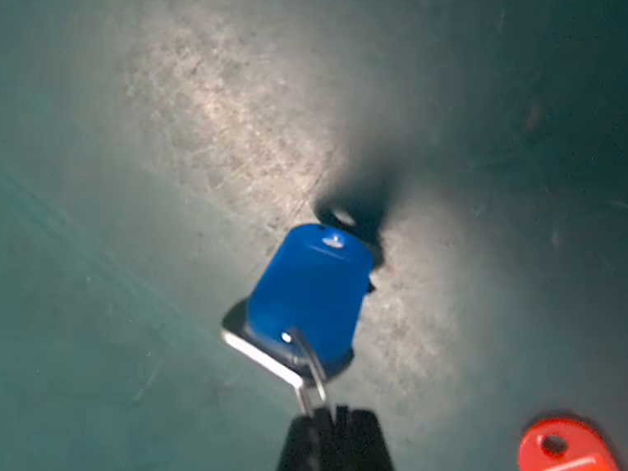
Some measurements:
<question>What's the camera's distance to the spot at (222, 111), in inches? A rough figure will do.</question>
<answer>It's about 6 in away.</answer>
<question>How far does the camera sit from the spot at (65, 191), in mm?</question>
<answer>Its depth is about 168 mm.</answer>
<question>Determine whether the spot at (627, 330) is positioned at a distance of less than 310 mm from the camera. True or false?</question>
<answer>True.</answer>
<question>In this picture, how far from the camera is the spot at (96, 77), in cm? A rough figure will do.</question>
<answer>It's 15 cm away.</answer>
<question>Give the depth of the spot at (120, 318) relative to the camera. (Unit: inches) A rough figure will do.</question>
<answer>Somewhere near 7 in.</answer>
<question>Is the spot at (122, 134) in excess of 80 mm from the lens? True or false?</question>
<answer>True.</answer>
